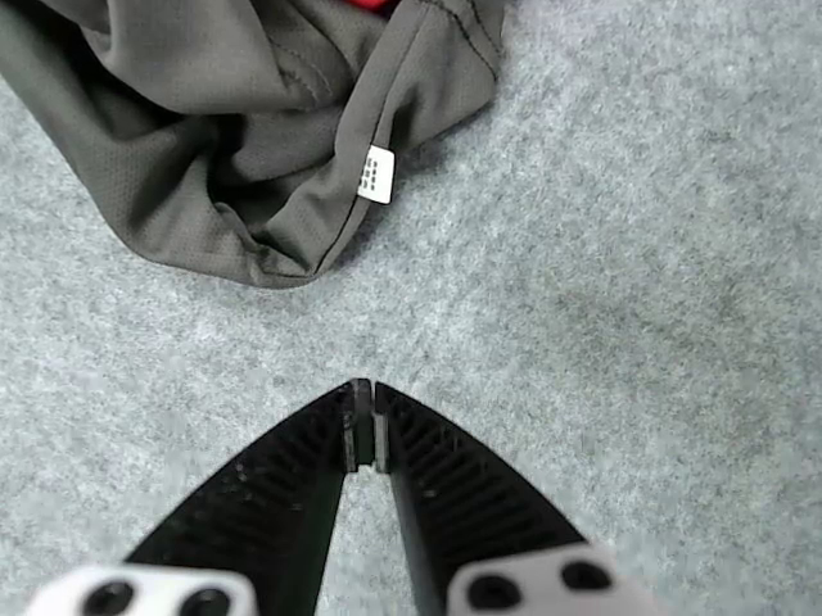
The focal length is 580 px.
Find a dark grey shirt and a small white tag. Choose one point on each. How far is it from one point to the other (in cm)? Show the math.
Dark grey shirt: at (258, 128), depth ≈ 18.8 cm
Small white tag: at (375, 173), depth ≈ 16.9 cm
Gap in the image plane ≈ 4.2 cm
Depth gap = 18.8 - 16.9 = 1.9 cm
Distance = sqrt(gap in the image plane^2 + depth gap^2) = sqrt(4.2^2 + 1.9^2) = 4.6 cm
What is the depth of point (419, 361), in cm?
21.0
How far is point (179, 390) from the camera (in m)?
0.22
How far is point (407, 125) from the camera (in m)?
0.17
